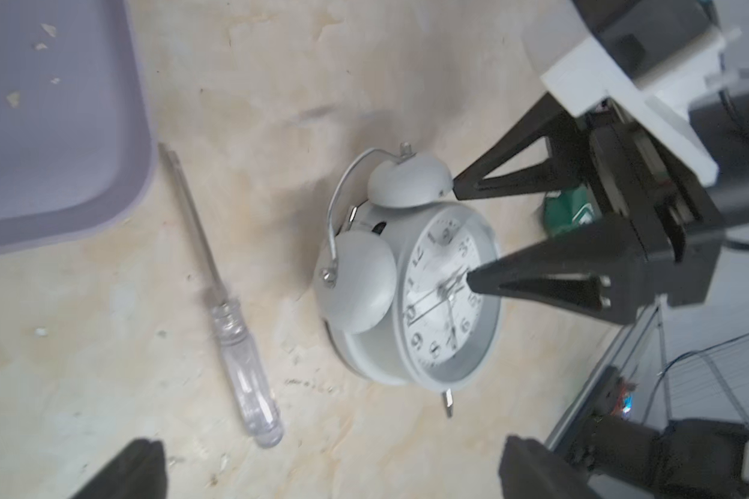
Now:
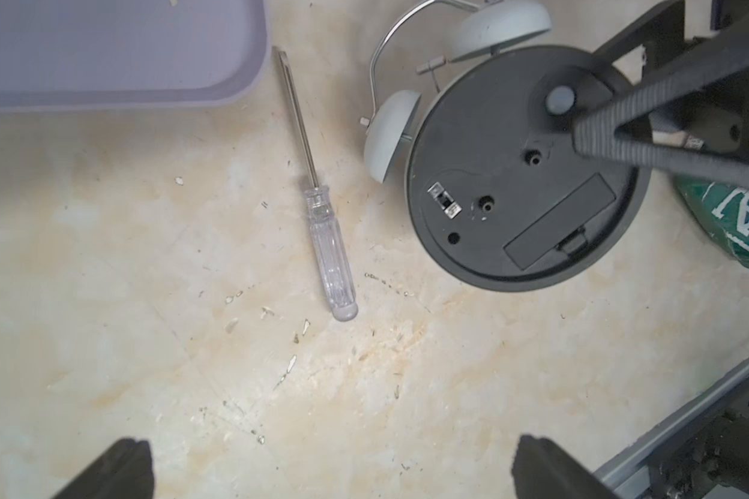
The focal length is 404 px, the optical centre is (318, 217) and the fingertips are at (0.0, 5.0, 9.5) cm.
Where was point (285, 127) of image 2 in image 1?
[181, 236]
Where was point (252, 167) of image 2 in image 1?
[142, 291]
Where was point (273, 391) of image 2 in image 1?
out of view
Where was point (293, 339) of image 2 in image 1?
[209, 481]
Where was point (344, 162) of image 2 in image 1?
[255, 263]
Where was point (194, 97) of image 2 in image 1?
[59, 227]
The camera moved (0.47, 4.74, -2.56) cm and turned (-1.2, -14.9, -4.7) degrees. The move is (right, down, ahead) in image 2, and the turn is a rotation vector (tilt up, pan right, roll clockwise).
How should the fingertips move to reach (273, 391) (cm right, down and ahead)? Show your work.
Match in image 1: out of view, so can't triangulate
Depth by eye: about 22.8 cm
Right of the camera: about -2.6 cm
Down from the camera: about 9.2 cm
Offset = (right, down, depth) - fingertips = (-2.6, 9.2, 22.8) - (0.0, 5.0, 9.5) = (-2.6, 4.2, 13.3) cm
Would closing now pinch that exact spot? no
